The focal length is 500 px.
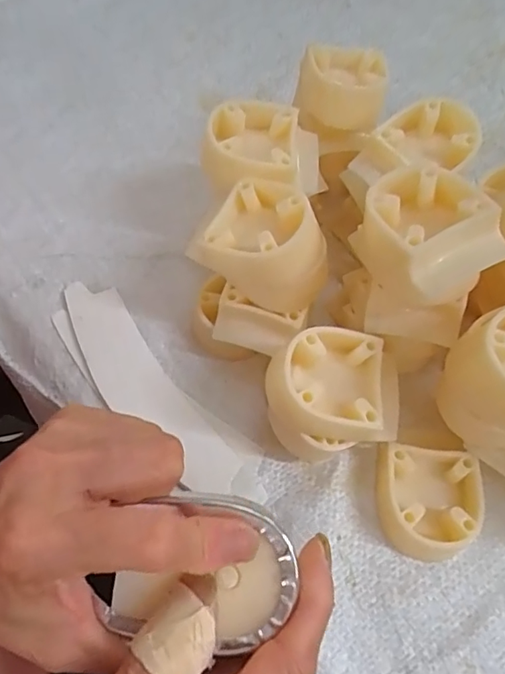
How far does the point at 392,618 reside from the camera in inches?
9.31

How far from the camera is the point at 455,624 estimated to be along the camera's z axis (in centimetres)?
23.6

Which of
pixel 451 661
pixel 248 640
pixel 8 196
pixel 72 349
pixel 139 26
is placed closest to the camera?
pixel 248 640

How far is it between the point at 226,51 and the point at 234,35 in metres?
0.020

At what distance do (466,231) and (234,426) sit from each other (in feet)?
0.492

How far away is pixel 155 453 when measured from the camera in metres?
0.175

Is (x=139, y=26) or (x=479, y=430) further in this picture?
(x=139, y=26)

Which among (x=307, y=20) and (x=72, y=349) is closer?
(x=72, y=349)

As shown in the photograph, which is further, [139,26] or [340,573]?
[139,26]

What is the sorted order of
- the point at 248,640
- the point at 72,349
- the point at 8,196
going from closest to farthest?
the point at 248,640, the point at 72,349, the point at 8,196

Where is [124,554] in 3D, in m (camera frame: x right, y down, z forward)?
(-0.038, 0.064, 0.151)

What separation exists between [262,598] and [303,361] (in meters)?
0.100

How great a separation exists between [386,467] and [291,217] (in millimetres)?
132

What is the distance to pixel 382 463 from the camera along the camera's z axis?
0.253 metres

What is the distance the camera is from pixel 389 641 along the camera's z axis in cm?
23.3

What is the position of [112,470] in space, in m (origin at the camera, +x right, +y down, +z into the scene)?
(-0.047, 0.044, 0.169)

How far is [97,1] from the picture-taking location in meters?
0.419

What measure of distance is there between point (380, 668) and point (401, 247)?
187 mm

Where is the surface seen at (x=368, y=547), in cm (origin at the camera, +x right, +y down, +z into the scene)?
(5.7, 10.4, 24.9)

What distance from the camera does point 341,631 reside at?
9.16 inches

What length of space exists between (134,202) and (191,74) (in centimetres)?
13.6

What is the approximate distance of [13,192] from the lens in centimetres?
33.0

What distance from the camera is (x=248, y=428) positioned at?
0.271 m
